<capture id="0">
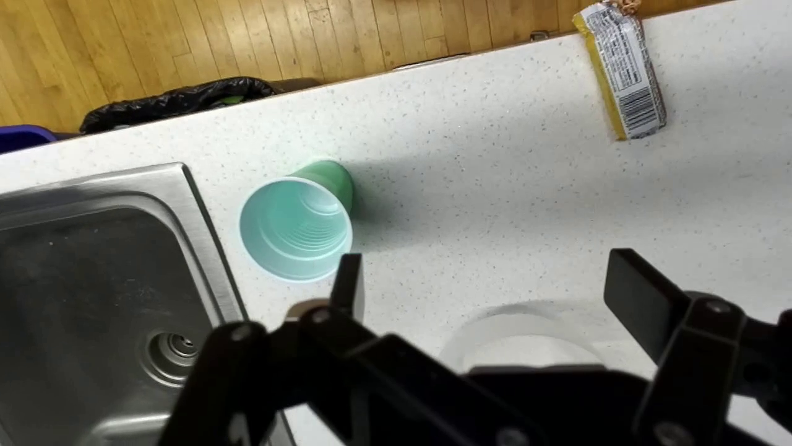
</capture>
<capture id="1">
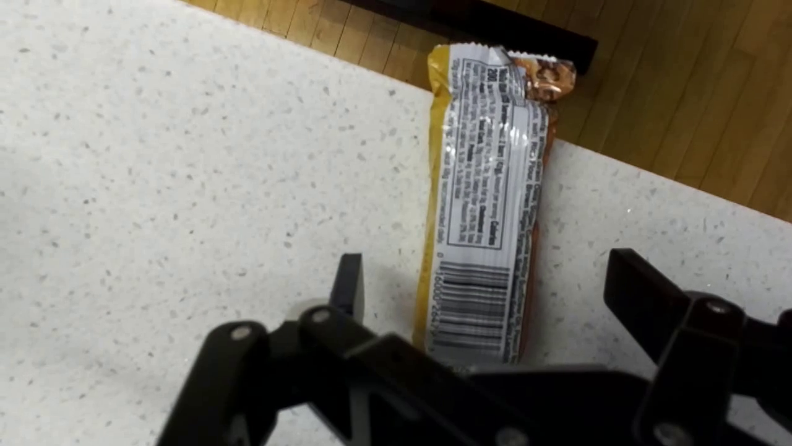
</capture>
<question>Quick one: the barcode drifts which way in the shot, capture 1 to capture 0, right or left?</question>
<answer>right</answer>
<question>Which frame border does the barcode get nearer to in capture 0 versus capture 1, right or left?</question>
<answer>right</answer>
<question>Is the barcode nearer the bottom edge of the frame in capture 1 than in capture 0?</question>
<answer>yes</answer>
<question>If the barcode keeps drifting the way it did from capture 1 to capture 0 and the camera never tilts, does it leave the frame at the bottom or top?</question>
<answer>top</answer>
